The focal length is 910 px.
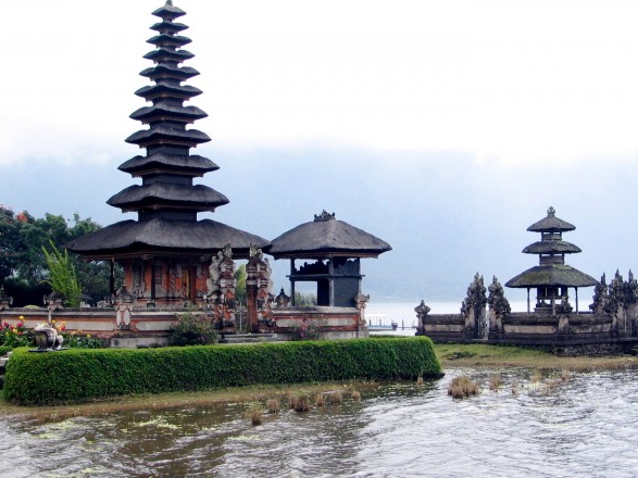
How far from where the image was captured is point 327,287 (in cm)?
4792

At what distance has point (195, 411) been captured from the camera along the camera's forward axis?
29388 millimetres

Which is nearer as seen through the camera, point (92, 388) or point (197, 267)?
point (92, 388)

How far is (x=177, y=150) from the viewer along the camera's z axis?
46143 millimetres

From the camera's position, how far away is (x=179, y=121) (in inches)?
1835

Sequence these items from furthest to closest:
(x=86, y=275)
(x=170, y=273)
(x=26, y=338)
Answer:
(x=86, y=275)
(x=170, y=273)
(x=26, y=338)

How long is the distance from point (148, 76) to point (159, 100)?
1569mm

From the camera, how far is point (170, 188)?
145ft

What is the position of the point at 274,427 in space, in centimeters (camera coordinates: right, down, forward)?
(-132, 558, 2707)

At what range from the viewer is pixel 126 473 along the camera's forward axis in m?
21.5

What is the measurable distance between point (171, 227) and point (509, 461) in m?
23.1

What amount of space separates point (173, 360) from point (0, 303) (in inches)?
507

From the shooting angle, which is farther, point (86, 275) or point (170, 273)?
point (86, 275)

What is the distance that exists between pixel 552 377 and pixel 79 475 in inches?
992

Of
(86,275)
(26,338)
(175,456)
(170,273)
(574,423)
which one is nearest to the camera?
(175,456)

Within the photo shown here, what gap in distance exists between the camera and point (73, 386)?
1158 inches

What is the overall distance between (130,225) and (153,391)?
14.1m

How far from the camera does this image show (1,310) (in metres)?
41.2

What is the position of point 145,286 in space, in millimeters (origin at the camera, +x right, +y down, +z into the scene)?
(-8084, 2201, 42771)

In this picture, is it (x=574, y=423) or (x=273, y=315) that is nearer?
(x=574, y=423)

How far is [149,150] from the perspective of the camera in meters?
46.5

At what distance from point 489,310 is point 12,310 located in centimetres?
2534

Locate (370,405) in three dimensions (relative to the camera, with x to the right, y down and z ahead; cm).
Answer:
(177, 578, 3153)
